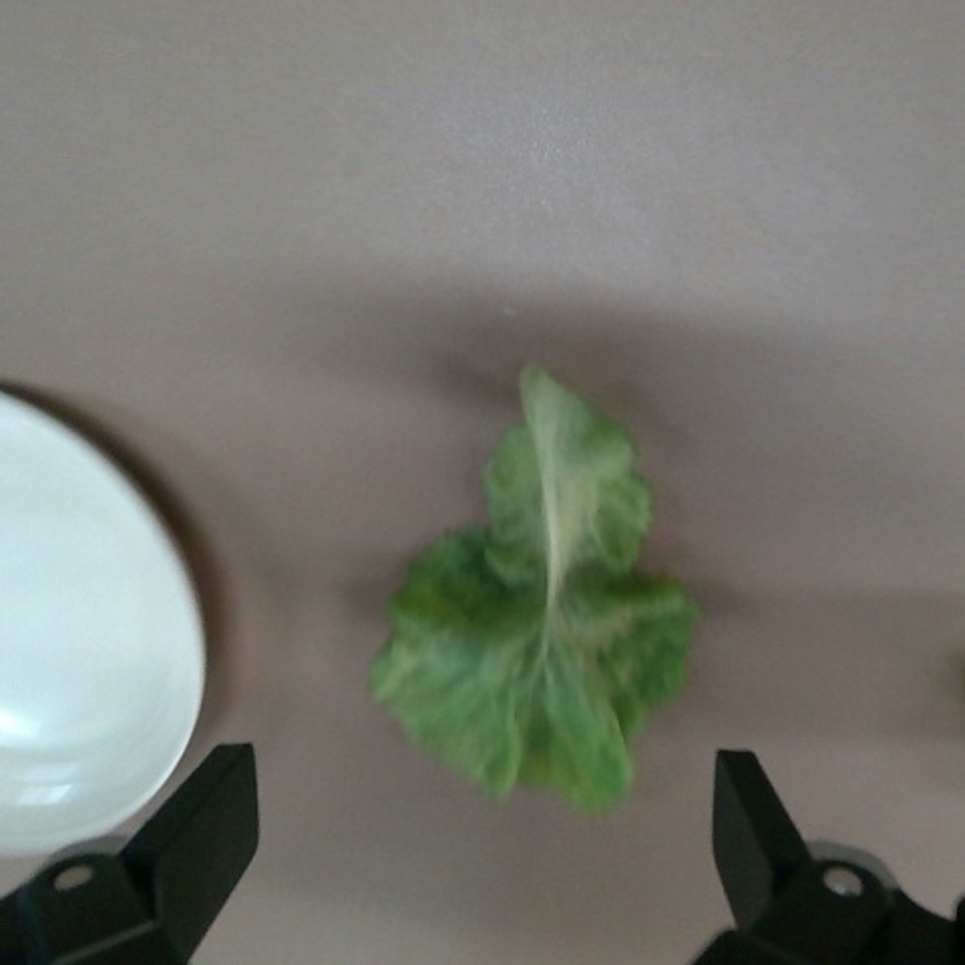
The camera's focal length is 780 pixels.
In the pointing direction, the distance still to close between the jaws and the green lettuce leaf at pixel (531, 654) is 0.122 m.
The lateral move that lines the hand up with the green lettuce leaf is 0.008 m to the right.
